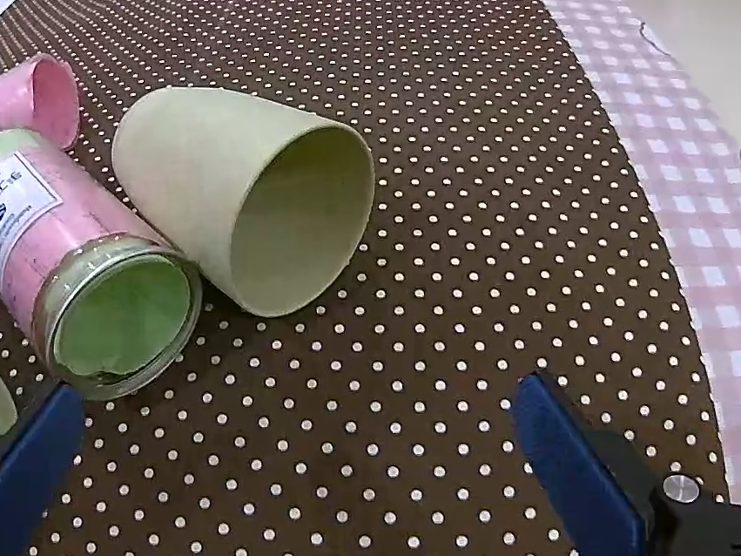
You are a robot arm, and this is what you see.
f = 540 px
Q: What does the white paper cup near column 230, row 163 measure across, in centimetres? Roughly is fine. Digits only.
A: 7
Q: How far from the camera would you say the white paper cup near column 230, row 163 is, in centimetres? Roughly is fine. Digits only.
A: 18
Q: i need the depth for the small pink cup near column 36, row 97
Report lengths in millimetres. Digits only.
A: 292
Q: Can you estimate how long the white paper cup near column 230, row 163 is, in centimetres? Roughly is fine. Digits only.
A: 11
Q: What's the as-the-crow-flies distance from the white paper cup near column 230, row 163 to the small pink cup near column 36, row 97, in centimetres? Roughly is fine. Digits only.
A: 19
